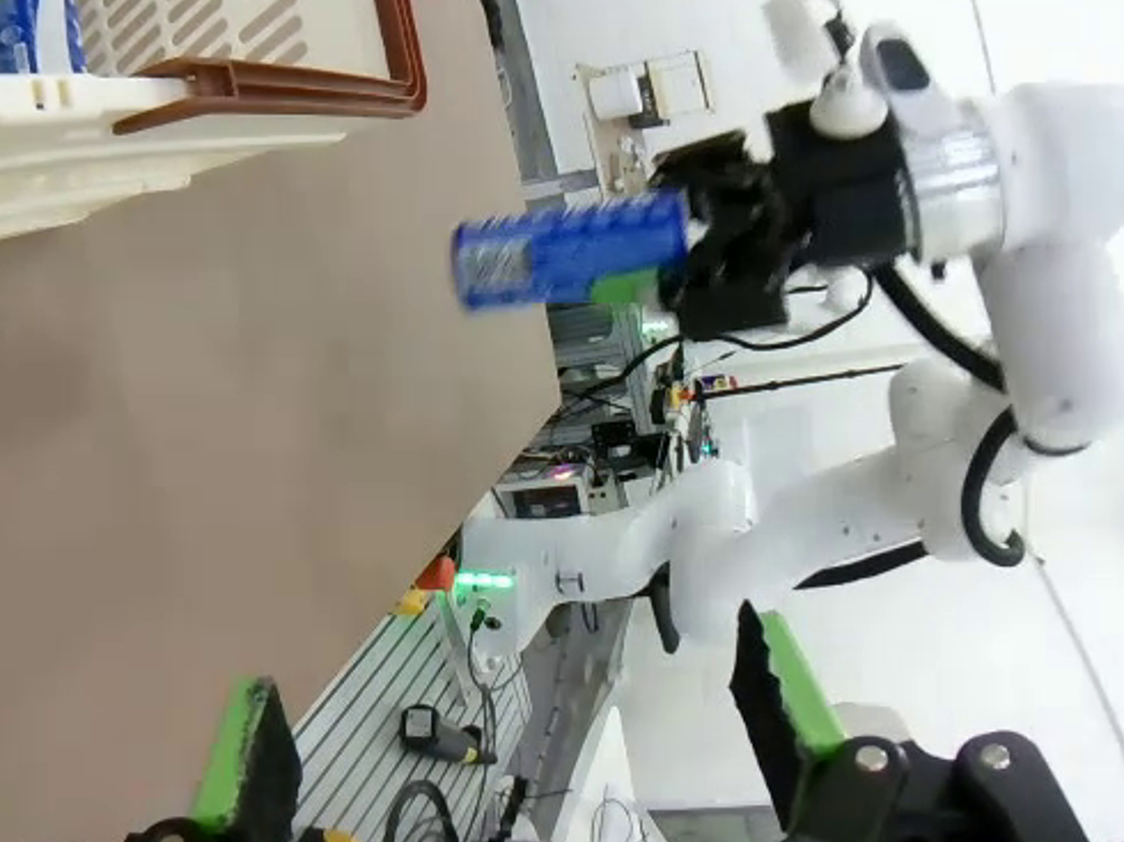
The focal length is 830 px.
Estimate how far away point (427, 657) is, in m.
1.011
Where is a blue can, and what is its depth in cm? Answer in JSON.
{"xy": [542, 253], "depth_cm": 45.3}
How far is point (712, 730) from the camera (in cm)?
387.8
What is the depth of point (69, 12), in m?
0.322
